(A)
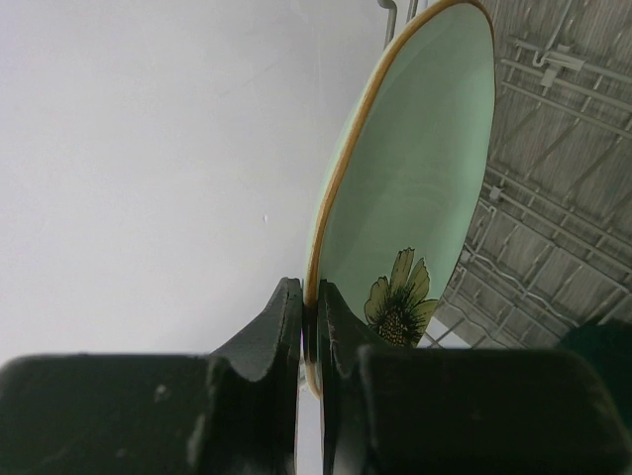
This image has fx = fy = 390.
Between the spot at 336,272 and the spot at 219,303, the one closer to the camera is the spot at 336,272.
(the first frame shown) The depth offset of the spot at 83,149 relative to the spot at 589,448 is 21.5cm.
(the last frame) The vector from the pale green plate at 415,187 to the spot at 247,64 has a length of 15.9cm.
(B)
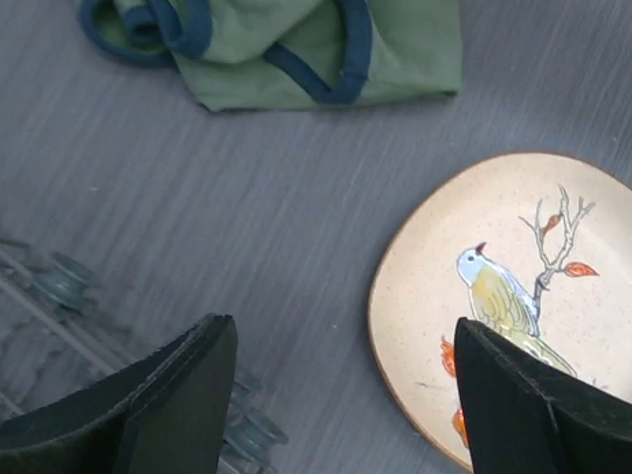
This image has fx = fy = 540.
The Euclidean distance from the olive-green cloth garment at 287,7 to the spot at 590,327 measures 27.3cm.
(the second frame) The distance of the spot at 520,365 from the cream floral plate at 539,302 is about 25.0cm.
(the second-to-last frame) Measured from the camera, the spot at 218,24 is 25.5cm away.
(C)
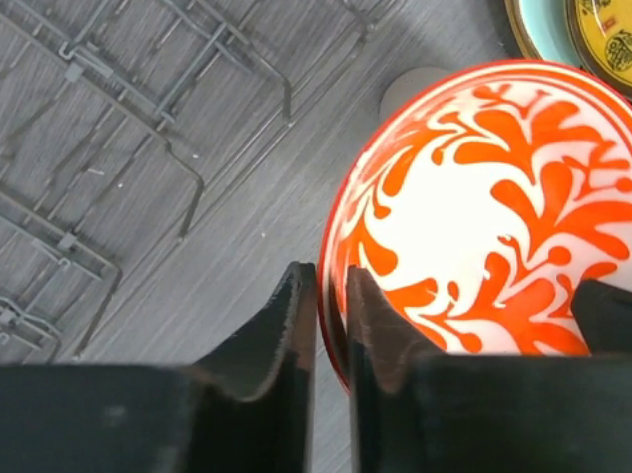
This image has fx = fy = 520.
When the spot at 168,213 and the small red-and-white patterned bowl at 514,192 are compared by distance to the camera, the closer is the small red-and-white patterned bowl at 514,192.
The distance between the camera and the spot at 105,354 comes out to 42.3cm.
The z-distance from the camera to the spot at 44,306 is 39.8cm.
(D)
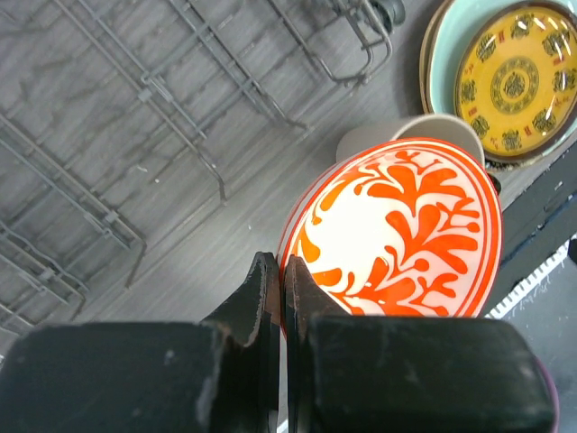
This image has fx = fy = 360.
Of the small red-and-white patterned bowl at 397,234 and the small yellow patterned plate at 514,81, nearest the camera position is the small red-and-white patterned bowl.
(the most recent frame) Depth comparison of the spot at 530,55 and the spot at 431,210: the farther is the spot at 530,55.
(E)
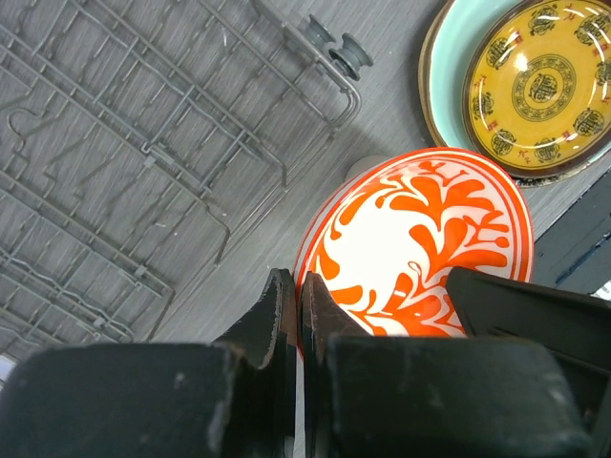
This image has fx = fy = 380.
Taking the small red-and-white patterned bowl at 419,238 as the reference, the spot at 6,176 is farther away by 16.4cm.
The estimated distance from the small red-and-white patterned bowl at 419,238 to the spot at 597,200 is 31.9cm.
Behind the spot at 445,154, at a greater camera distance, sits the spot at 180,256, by 24.9cm.
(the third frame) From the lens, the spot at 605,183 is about 16.5cm away.
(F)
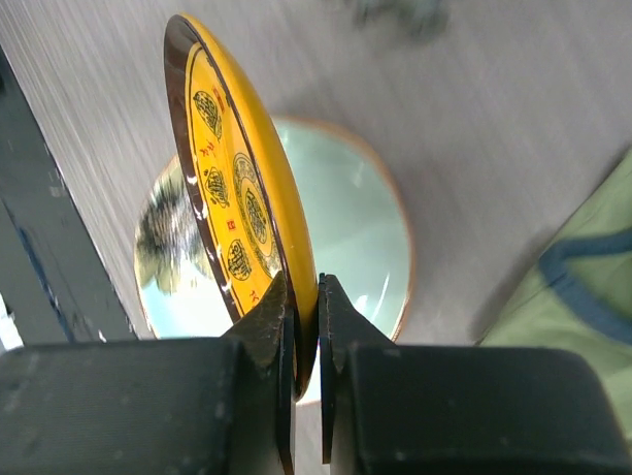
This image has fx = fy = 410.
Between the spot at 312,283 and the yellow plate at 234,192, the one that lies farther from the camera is the yellow plate at 234,192.
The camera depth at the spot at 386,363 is 3.6cm.
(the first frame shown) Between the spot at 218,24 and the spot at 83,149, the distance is 11.9cm.
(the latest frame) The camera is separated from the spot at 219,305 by 29.8cm.
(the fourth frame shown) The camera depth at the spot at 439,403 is 3.0cm.
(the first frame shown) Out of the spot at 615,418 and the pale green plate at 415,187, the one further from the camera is the pale green plate at 415,187.
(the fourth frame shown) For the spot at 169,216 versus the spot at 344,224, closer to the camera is the spot at 344,224.
